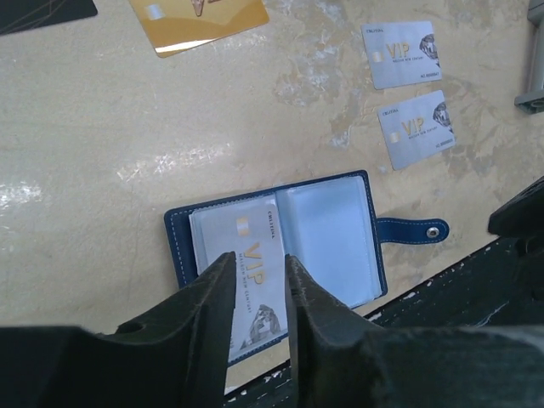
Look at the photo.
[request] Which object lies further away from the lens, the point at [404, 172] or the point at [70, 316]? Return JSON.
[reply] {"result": "point at [404, 172]"}
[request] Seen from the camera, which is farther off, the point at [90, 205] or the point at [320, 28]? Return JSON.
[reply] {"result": "point at [320, 28]"}
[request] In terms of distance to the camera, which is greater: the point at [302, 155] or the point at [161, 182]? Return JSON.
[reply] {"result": "point at [302, 155]"}
